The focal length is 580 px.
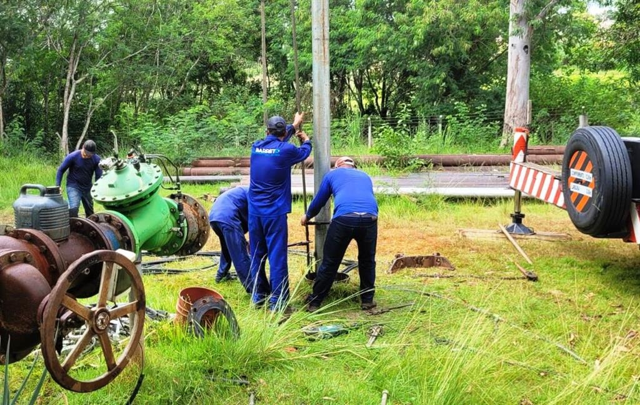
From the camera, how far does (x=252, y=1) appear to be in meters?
20.8

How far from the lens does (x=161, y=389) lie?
3398 millimetres

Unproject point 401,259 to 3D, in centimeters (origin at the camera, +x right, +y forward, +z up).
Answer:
(91, 646, -63)

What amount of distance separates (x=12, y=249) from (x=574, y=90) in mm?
19075

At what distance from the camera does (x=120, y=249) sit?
3049mm

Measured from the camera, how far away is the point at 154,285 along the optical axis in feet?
18.9

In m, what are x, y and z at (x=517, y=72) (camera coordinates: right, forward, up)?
(5.06, 14.82, 3.33)

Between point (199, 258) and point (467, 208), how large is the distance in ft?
14.8

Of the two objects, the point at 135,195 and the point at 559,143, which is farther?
the point at 559,143

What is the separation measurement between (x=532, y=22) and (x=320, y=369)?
37.2ft

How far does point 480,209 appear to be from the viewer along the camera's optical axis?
937 cm

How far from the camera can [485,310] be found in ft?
13.1

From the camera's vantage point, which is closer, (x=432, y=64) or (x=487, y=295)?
(x=487, y=295)

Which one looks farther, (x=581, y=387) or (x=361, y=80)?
(x=361, y=80)

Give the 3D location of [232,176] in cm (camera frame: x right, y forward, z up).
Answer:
(-192, 1270, 57)

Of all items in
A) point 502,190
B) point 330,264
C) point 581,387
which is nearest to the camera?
point 581,387

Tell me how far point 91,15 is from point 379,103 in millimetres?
10111

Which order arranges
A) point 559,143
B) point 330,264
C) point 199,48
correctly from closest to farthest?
point 330,264 < point 559,143 < point 199,48

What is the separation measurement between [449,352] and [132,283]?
1.98 m

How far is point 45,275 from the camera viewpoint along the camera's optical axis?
8.56 feet

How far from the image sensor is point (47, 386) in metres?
3.56

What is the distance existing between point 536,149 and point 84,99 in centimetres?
1365

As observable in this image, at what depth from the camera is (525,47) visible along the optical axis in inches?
578
